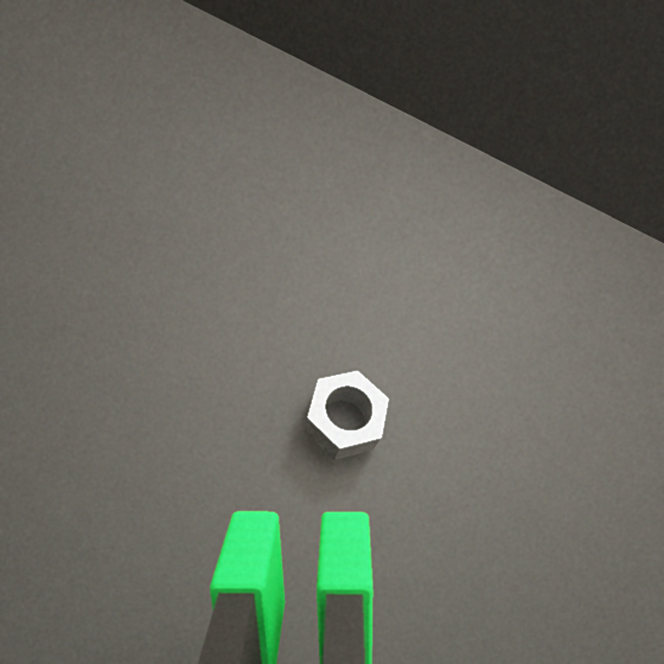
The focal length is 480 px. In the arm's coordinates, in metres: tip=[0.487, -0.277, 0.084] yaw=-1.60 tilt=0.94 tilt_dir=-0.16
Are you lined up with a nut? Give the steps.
Nut: pixel (357, 396)
Going straight down, the gripper lands at: (285, 583)
Error right in the image ≈ 0.022 m
Error up in the image ≈ 0.061 m
Image right, in the arm's axes = (cos(yaw), sin(yaw)) = (cos(-1.60), sin(-1.60)) = (-0.029, -1.000)
Image up, in the arm's axes = (-sin(yaw), cos(yaw)) = (1.000, -0.029)
Move = error right · image right + error up · image up = 0.022 · (-0.029, -1.000) + 0.061 · (1.000, -0.029) = (0.060, -0.024) m
New position = tip + move = (0.487, -0.277) + (0.060, -0.024) = (0.547, -0.301) m
Distance to move = √(0.060² + (-0.024)²) = 0.065 m
Lined up (within 0.02 m)? 0.065 ≥ 0.02, so no
